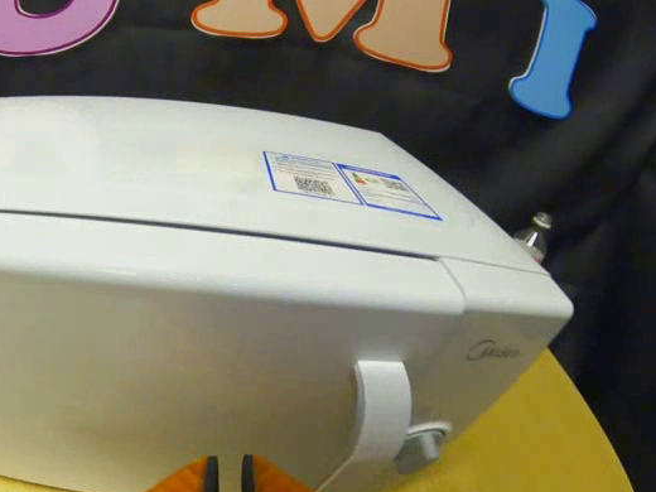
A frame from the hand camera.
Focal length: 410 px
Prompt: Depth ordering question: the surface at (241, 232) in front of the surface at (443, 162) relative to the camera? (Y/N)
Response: Y

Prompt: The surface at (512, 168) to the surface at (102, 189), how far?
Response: about 0.626 m

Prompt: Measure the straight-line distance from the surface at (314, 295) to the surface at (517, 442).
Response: about 0.421 m

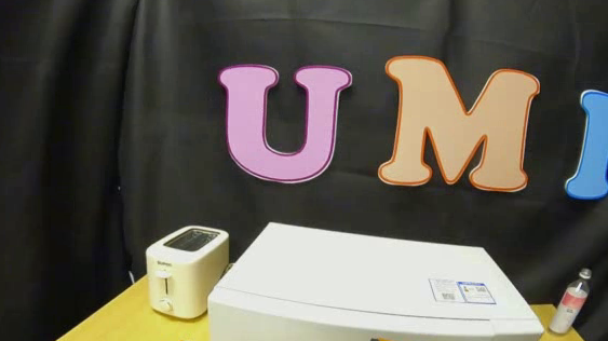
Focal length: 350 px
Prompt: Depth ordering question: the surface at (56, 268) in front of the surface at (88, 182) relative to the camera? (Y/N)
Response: Y

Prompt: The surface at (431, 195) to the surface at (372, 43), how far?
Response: about 0.395 m

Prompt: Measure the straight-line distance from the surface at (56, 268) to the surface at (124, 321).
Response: about 0.275 m

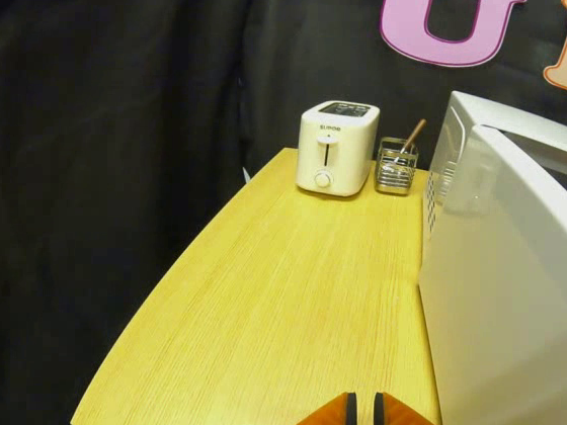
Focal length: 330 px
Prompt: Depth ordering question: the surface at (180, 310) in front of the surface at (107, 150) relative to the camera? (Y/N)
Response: Y

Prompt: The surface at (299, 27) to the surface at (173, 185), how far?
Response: about 0.506 m

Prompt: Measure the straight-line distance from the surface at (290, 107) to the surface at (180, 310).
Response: about 0.617 m

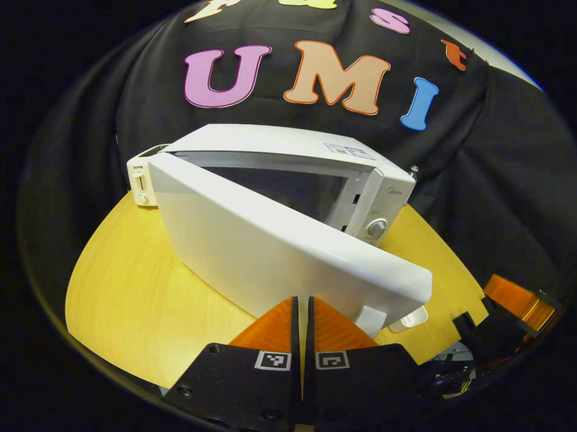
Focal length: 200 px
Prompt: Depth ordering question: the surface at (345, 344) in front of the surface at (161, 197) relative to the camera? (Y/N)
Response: Y

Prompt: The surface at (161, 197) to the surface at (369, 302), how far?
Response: about 0.272 m

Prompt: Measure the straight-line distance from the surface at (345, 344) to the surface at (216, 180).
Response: about 0.174 m

